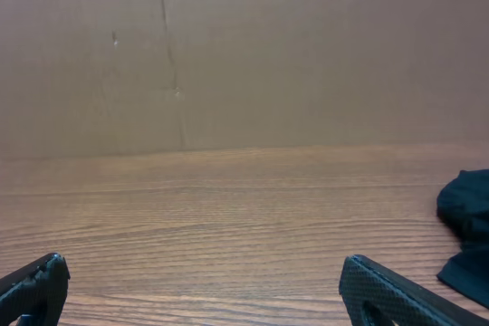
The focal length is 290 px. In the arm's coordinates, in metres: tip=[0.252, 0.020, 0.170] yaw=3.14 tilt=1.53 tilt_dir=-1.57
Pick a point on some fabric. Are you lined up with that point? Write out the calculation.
Fabric: pixel (466, 197)
Going straight down, the gripper lands: below the image
Error right in the image ≈ 0.311 m
Error up in the image ≈ 0.234 m
Image right, in the arm's axes = (cos(yaw), sin(yaw)) = (cos(3.14), sin(3.14)) = (-1.000, 0.002)
Image up, in the arm's axes = (-sin(yaw), cos(yaw)) = (-0.002, -1.000)
Move = error right · image right + error up · image up = 0.311 · (-1.000, 0.002) + 0.234 · (-0.002, -1.000) = (-0.311, -0.233) m
Target = tip + move = (0.252, 0.020) + (-0.311, -0.233) = (-0.059, -0.213) m
Length of the move = √((-0.311)² + (-0.233)²) = 0.389 m
Lined up (within 0.02 m)? 0.389 ≥ 0.02, so no
